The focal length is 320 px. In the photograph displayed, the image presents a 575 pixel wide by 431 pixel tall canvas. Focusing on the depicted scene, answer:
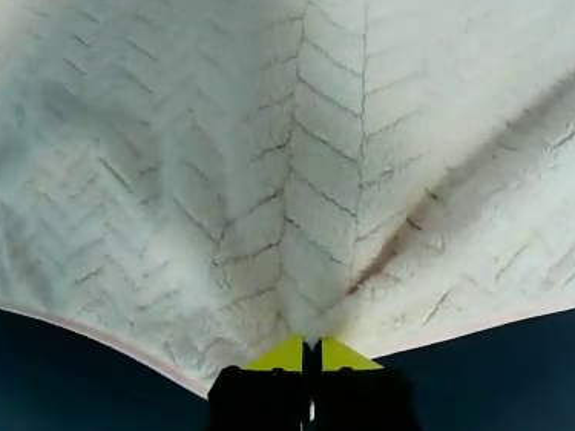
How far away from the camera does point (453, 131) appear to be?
13.1 cm

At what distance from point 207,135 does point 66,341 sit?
0.519 feet

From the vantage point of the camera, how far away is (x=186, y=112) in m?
0.14

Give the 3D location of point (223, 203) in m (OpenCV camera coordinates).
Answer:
(-0.028, -0.005, 0.138)

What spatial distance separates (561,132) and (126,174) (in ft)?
0.74

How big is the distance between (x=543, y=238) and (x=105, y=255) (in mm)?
221

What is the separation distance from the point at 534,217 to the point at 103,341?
0.23 meters

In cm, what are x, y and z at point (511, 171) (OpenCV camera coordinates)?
(10.6, -2.2, 12.6)

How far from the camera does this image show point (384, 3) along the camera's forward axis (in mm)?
130

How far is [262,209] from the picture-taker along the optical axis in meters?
0.14

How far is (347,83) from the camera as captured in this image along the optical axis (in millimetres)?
132

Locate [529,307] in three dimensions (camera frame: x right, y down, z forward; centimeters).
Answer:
(12.1, 4.6, 12.4)

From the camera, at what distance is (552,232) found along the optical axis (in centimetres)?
12.4

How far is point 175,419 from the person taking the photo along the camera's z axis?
15.8 centimetres

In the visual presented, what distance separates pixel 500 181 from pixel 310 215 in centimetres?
9.1

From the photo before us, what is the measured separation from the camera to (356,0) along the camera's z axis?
0.13 metres

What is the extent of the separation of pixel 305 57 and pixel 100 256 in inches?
5.42

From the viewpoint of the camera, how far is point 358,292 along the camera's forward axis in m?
0.13
